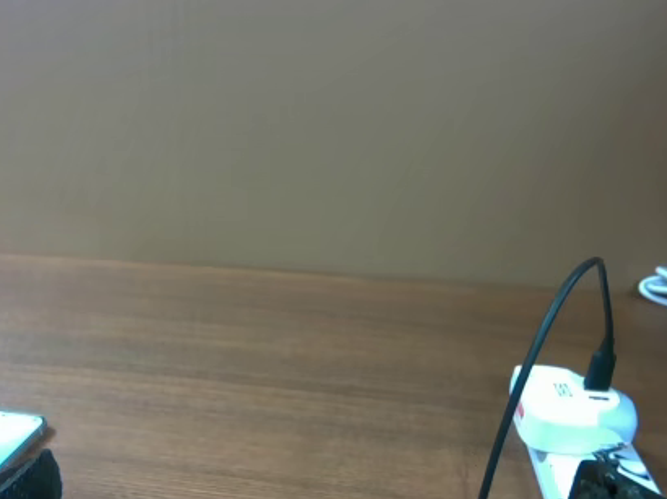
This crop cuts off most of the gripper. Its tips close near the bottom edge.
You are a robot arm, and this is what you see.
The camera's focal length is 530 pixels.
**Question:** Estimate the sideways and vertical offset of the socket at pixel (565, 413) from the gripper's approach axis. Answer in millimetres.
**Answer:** Right by 153 millimetres, then down by 133 millimetres

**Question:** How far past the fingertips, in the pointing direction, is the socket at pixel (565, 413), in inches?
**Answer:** 7.6 inches

